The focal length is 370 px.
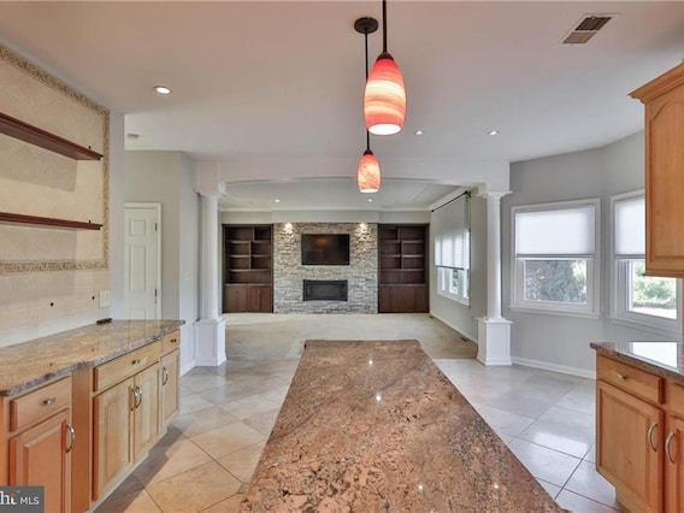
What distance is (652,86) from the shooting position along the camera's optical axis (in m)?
2.13

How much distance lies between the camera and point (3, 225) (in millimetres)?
2217

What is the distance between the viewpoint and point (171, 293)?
4.44 meters

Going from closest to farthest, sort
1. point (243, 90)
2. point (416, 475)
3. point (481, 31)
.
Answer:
point (416, 475) → point (481, 31) → point (243, 90)

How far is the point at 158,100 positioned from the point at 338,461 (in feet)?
10.3

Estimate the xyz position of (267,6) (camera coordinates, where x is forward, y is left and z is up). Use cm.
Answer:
(190, 37, 126)

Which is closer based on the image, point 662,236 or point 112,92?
point 662,236

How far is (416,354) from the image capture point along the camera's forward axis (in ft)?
6.92

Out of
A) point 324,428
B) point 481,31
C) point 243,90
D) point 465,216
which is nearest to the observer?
point 324,428

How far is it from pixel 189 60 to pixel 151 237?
2599 mm

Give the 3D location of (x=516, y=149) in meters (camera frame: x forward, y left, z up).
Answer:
(4.38, -2.05, 1.25)

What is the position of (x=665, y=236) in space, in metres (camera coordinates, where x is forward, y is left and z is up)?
(2.11, -1.85, 0.11)

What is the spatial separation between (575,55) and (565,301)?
3184 mm

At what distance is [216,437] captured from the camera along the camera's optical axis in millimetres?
3059

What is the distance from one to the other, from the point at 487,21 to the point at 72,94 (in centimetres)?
289

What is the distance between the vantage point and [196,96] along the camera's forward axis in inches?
118

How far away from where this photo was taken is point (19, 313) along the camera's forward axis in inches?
90.9

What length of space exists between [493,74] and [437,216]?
238 inches

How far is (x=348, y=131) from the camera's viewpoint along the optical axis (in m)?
3.79

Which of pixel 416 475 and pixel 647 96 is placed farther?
pixel 647 96

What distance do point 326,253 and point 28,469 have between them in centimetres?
817

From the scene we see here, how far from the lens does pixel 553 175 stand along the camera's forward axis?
4.65 meters

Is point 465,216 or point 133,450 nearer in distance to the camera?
point 133,450
